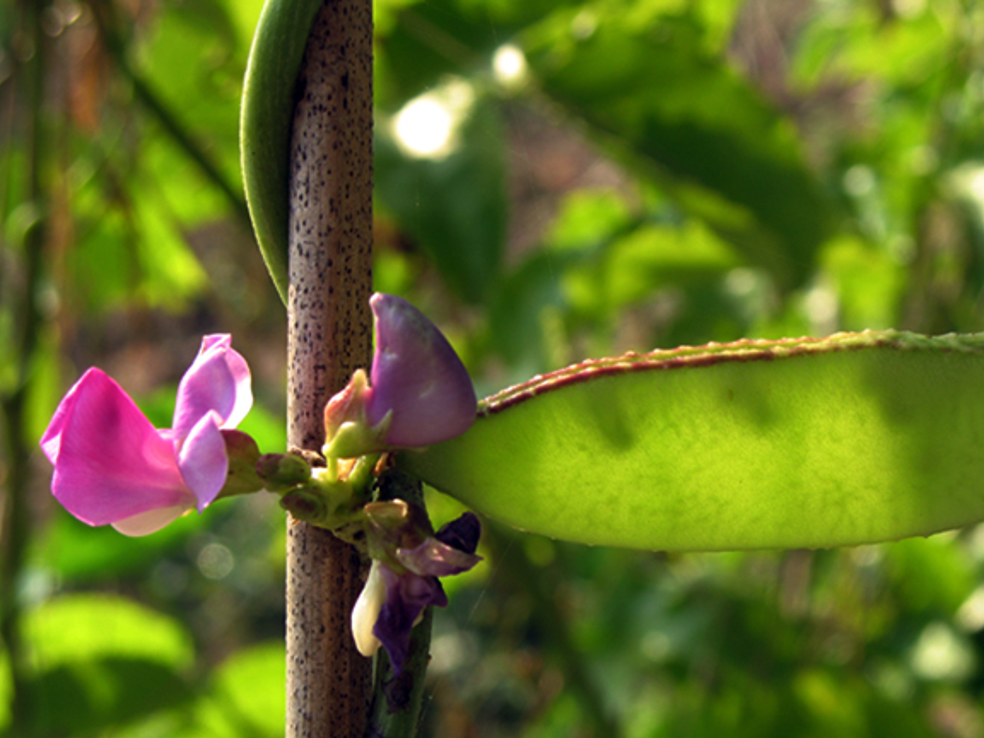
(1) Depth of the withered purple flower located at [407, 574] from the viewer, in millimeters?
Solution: The depth of the withered purple flower located at [407, 574] is 114mm.
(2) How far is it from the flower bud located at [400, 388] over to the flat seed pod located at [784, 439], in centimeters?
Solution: The actual distance between the flower bud located at [400, 388] and the flat seed pod located at [784, 439] is close to 4cm.
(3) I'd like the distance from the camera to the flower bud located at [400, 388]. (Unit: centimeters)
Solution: The estimated depth of the flower bud located at [400, 388] from the camera is 11cm.
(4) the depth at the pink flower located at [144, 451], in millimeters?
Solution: Seen from the camera, the pink flower located at [144, 451] lies at a depth of 118mm.
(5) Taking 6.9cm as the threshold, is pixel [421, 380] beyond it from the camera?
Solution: Yes
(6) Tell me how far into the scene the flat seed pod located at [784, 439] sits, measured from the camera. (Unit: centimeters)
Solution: The depth of the flat seed pod located at [784, 439] is 13cm.
